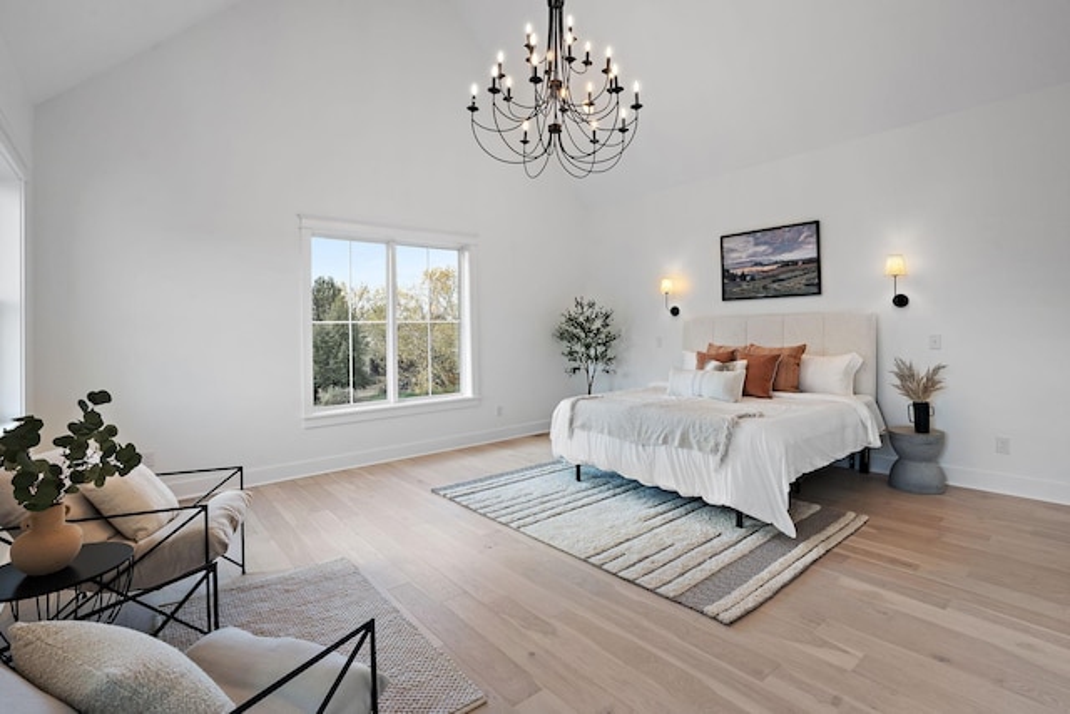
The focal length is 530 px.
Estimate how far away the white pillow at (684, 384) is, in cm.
427.0
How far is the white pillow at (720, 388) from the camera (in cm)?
403.1
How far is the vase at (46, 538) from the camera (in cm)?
153.9
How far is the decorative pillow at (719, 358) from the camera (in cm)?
472.3
